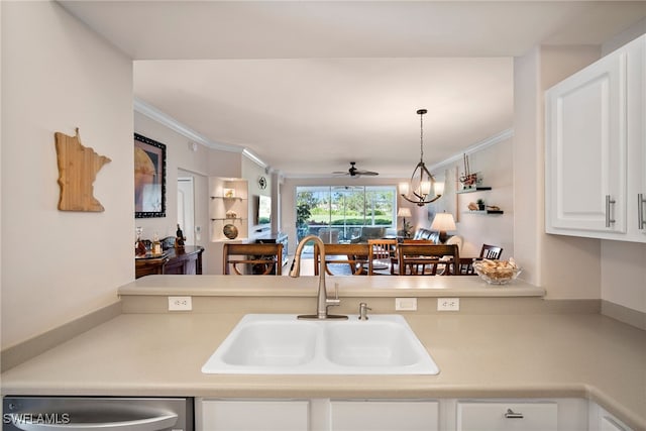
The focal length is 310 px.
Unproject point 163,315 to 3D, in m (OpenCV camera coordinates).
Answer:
(-0.82, 0.51, 1.58)

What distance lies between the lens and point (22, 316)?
1.10 meters

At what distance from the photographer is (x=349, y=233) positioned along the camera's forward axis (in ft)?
31.1

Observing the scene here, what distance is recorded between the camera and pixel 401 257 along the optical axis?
8.60ft

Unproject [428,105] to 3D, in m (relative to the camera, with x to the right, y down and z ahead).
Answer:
(1.12, -1.17, 3.30)

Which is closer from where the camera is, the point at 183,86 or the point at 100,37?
the point at 100,37

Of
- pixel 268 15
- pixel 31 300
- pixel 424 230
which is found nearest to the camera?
pixel 31 300

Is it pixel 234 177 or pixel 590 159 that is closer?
pixel 590 159

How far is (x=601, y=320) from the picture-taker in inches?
58.7

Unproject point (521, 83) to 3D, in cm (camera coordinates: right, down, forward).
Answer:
(112, -75, 175)

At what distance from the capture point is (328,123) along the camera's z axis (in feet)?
13.0

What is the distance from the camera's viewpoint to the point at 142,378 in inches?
38.5

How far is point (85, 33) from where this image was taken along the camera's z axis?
1.41 meters

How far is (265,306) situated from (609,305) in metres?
1.73

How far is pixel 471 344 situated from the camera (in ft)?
4.00

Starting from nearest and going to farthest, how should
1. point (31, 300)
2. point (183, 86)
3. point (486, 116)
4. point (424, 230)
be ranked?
point (31, 300)
point (183, 86)
point (486, 116)
point (424, 230)

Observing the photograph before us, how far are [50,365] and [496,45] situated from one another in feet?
7.77

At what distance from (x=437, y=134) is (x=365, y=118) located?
4.58ft

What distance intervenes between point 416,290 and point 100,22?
1.96 metres

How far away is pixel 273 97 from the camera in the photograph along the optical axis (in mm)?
3072

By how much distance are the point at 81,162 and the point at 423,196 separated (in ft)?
12.9

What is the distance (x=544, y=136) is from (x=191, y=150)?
4209mm

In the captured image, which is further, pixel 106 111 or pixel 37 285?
pixel 106 111
